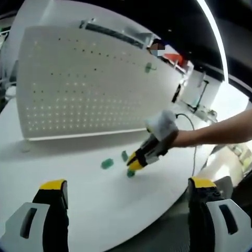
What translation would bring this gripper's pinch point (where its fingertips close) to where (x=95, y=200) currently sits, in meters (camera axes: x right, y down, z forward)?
(-0.074, 0.134, 0.103)

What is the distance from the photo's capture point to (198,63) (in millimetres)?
3526

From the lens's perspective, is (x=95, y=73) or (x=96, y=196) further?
(x=95, y=73)

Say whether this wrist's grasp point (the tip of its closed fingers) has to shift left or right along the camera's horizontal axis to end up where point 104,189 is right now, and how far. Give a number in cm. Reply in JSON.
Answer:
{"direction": "left", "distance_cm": 5.7}

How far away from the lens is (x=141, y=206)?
0.802ft

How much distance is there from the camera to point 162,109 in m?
0.615

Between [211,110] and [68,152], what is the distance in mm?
4212

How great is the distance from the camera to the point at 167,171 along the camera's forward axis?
393 millimetres

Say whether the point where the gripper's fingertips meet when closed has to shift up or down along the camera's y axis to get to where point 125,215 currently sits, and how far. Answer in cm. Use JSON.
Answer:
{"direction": "down", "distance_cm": 16.9}

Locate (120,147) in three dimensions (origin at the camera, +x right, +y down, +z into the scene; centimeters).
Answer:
(-2.2, 8.6, 43.6)

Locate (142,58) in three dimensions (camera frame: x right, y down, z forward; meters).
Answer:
(0.059, -0.250, 0.357)

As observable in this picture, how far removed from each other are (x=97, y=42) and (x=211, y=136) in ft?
1.349

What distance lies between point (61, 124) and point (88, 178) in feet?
0.667

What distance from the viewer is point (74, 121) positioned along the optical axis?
36.6cm

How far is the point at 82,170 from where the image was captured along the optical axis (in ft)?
0.966

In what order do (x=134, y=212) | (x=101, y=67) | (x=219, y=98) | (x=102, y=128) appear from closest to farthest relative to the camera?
1. (x=134, y=212)
2. (x=101, y=67)
3. (x=102, y=128)
4. (x=219, y=98)

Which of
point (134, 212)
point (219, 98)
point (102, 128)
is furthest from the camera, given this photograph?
point (219, 98)

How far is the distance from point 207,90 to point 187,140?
17.644 ft

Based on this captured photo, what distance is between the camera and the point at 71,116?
34.9 cm

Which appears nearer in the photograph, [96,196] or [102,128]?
[96,196]

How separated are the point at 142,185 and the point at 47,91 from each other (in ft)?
1.319

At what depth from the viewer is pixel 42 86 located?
0.235 metres

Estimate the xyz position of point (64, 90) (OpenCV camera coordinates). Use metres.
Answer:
(-0.183, -0.107, 0.286)

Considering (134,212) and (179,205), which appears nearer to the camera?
(134,212)

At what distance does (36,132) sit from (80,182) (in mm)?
229

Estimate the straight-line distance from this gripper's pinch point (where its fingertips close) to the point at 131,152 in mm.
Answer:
316

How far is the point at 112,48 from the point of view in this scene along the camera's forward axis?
0.929 feet
